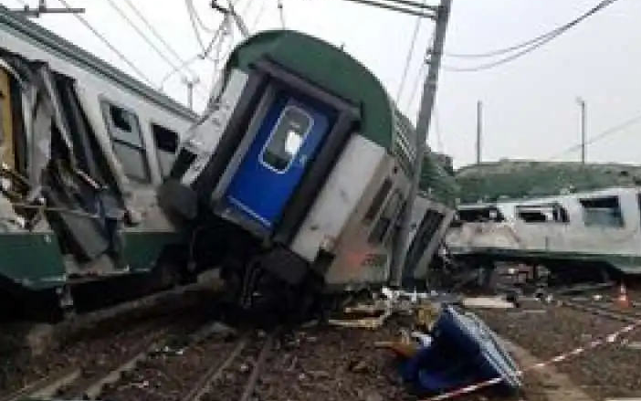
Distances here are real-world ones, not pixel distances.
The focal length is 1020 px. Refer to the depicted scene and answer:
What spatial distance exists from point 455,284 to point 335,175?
15.4m

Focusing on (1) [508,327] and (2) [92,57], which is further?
(1) [508,327]

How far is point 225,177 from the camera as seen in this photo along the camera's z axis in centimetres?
1219

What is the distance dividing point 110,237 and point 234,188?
2.39m

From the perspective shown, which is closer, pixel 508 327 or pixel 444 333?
pixel 444 333

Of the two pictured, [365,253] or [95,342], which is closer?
[95,342]

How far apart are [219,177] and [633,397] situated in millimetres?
5468

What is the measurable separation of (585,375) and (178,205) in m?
5.13

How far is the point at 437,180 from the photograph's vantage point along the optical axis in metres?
20.7

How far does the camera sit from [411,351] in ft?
32.4

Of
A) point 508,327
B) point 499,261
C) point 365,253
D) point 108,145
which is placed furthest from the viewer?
point 499,261

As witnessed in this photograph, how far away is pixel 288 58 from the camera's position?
1224cm

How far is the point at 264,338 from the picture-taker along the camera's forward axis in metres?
12.7

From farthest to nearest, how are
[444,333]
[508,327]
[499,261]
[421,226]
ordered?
[499,261] > [421,226] > [508,327] > [444,333]

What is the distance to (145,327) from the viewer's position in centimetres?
1309

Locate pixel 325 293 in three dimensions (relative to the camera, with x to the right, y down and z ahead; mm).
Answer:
(64, 1182, 12922)

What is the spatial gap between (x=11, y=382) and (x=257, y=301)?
23.4ft

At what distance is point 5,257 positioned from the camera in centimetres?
711

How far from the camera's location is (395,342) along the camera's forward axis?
35.7 ft

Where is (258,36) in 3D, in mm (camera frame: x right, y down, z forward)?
(-754, -2011, 12496)

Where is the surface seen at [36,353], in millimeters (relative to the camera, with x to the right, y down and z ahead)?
(-2708, 1461, 9735)

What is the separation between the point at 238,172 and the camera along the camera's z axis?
12175 millimetres

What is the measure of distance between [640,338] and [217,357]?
260 inches
